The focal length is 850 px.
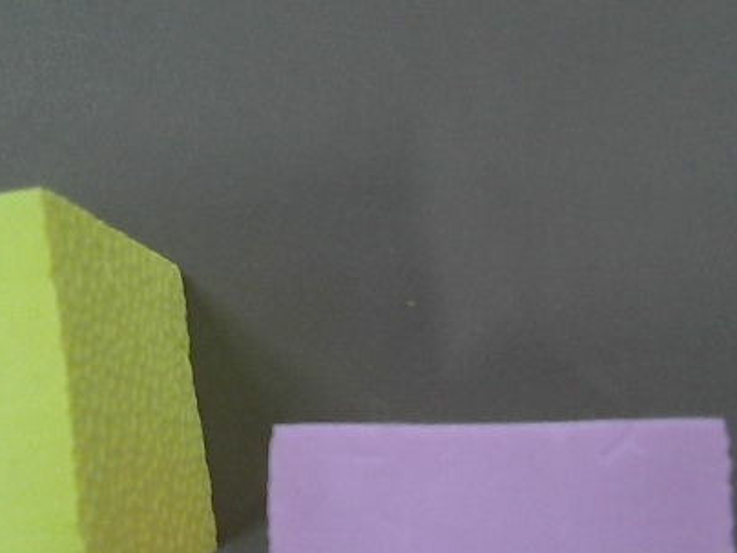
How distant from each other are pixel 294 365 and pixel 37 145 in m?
0.077

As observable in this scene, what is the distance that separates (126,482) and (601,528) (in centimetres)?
7.4

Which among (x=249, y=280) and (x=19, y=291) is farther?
(x=249, y=280)

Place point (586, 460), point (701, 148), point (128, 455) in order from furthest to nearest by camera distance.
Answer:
point (701, 148) → point (128, 455) → point (586, 460)

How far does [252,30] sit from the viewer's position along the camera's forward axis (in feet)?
0.641

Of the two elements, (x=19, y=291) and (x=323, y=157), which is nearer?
(x=19, y=291)

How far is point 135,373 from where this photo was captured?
15.0 centimetres

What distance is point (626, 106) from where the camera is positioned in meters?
0.183

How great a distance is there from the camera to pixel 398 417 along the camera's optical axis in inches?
6.93

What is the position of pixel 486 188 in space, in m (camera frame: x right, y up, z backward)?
(0.025, 0.019, -0.183)

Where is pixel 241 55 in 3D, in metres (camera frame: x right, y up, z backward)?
(-0.028, 0.049, -0.194)

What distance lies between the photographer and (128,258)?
0.514 ft

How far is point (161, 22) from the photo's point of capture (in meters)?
0.198

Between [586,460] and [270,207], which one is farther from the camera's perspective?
[270,207]

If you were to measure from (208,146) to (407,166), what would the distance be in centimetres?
4.4

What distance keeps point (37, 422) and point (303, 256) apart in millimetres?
75

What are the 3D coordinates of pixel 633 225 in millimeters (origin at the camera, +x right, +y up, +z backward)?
(57, 11, -179)

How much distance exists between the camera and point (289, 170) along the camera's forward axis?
18.8cm

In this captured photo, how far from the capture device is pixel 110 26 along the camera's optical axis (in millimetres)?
199

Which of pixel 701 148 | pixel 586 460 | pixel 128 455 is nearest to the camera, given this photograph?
pixel 586 460

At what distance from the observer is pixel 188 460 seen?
16.7 centimetres

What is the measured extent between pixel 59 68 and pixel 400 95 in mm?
77

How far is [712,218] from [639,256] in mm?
18
